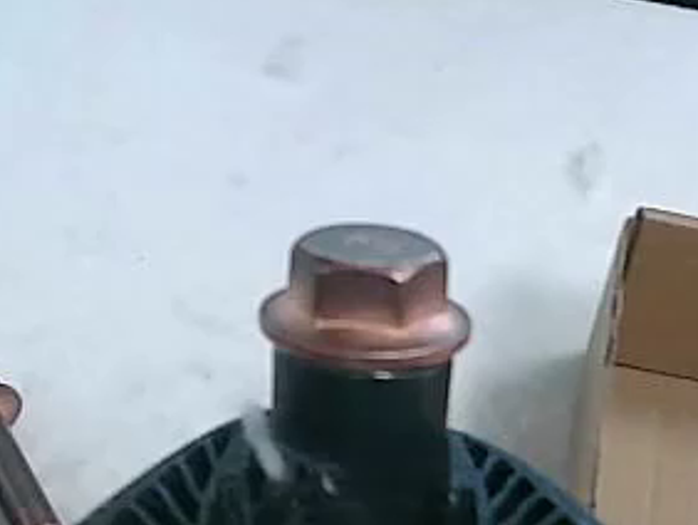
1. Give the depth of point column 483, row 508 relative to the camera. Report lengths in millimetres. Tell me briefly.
From the lens, point column 483, row 508 is about 111 mm away.
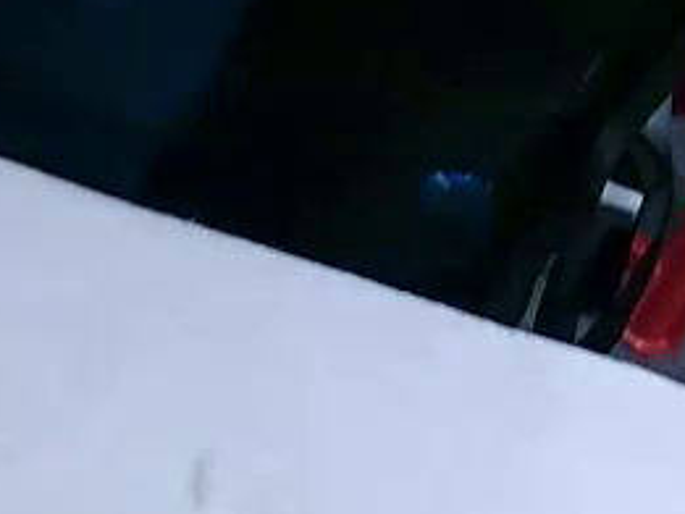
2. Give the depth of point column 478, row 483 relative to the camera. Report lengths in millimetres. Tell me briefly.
From the lens, point column 478, row 483 is about 468 mm away.
